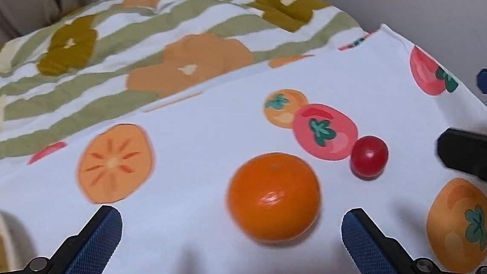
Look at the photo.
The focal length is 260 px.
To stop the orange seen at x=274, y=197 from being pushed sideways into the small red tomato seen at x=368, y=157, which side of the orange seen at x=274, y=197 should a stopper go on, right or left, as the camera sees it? right
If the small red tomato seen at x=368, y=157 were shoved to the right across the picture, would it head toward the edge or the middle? the edge
